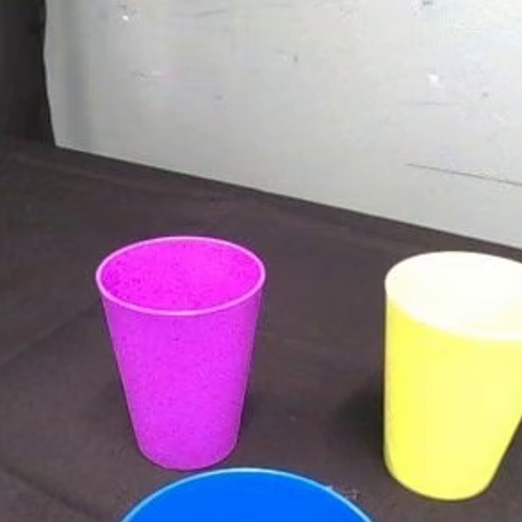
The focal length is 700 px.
So how far away from us is the yellow-green cup @ (440, 417) in this picture? Roughly is fine.
about 25 cm
Please determine how far apart the yellow-green cup @ (440, 417) and the purple cup @ (180, 296) are. Roughly is fine.
about 12 cm
Compute the real length of the purple cup @ (180, 296). Roughly is fine.
about 10 cm
Is the width of the purple cup @ (180, 296) above 4 cm? Reply YES or NO.
YES
